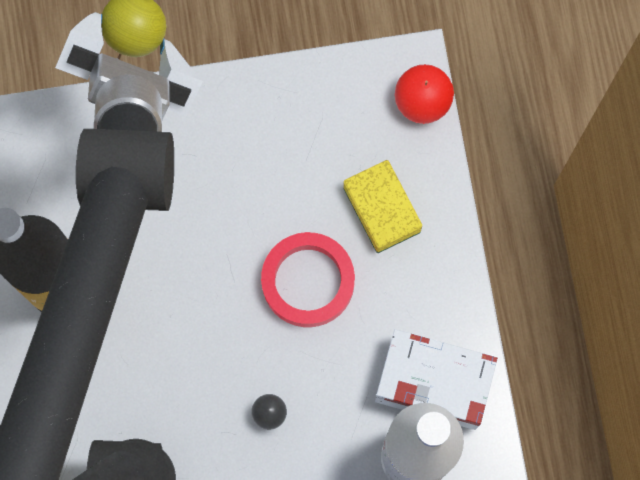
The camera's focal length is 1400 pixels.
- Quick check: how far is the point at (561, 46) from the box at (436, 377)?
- Approximately 1.25 metres
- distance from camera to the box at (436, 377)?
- Approximately 1.53 metres
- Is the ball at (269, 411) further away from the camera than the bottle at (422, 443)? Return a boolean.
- True
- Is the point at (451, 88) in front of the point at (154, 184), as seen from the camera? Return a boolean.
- False
